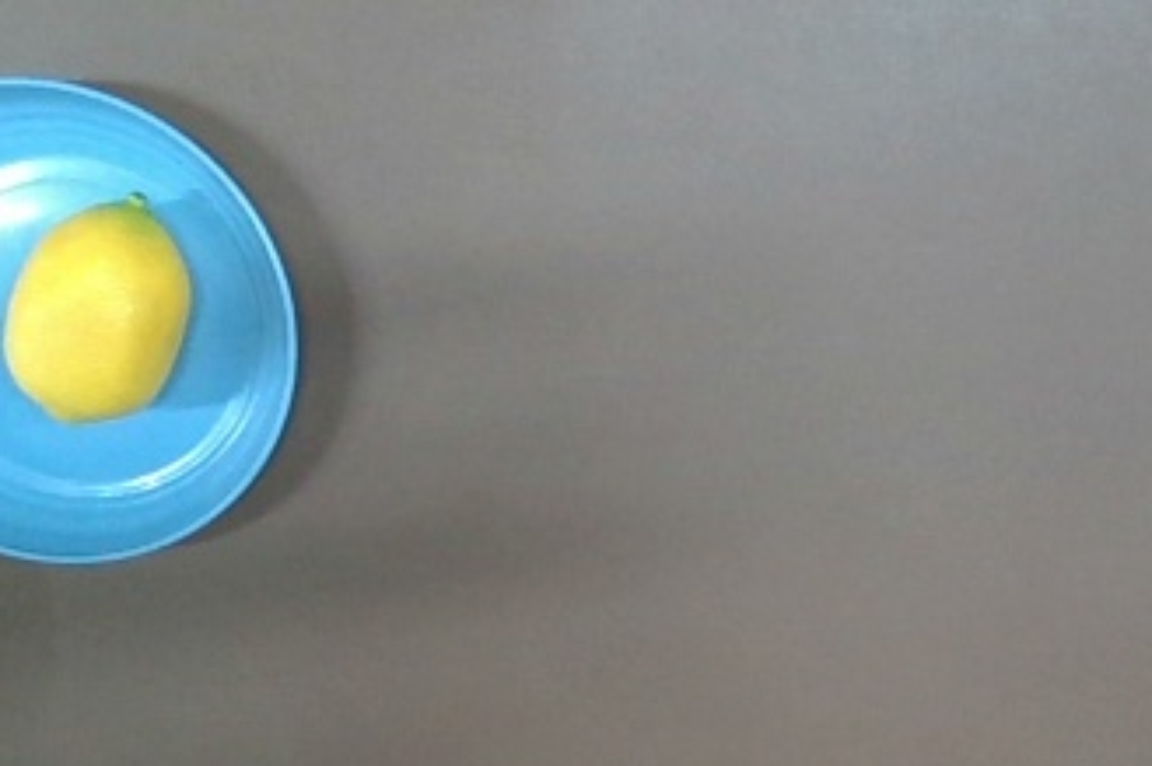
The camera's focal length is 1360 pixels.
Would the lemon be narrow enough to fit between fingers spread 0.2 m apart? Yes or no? Yes
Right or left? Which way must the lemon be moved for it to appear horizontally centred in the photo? Right
